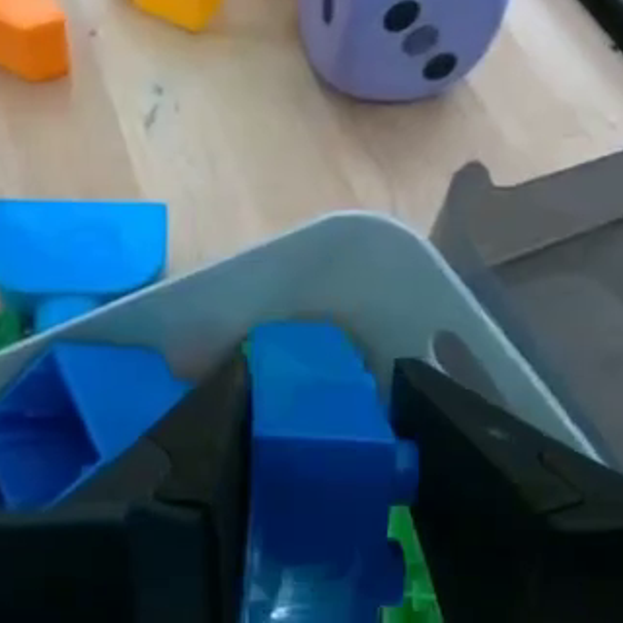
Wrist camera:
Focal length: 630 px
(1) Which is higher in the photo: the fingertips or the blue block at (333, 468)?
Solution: The fingertips are higher in the photo.
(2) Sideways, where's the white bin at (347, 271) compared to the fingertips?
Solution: Should be 0.015 m to the right.
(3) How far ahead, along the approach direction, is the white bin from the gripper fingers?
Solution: Still 0.089 m.
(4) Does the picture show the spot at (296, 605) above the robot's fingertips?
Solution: No.
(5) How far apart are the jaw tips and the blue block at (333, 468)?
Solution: The fingertips are 0.023 m from the blue block at (333, 468).
